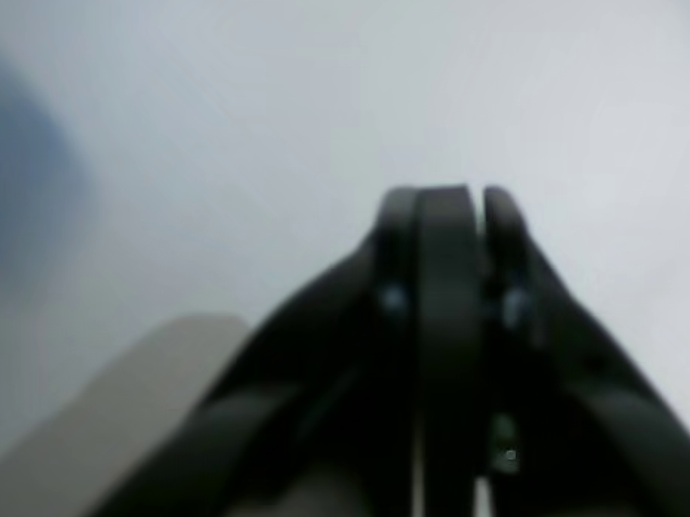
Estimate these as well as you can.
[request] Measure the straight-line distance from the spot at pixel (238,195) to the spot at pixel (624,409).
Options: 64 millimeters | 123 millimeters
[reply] 123 millimeters
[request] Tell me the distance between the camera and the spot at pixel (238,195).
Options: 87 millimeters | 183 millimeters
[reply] 183 millimeters
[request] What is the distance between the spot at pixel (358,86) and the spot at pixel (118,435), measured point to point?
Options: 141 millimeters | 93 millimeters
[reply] 93 millimeters
